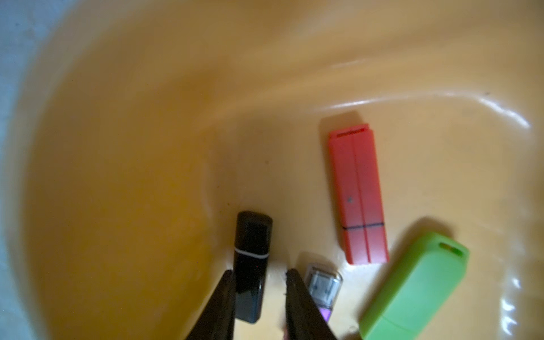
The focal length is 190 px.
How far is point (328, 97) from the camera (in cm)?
8.0
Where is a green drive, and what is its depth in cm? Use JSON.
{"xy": [418, 282], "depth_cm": 8.1}
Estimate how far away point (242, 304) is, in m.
0.098
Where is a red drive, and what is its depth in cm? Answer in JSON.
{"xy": [357, 191], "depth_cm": 8.0}
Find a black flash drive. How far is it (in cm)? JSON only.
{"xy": [252, 235], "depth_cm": 9.1}
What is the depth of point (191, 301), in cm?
8.9
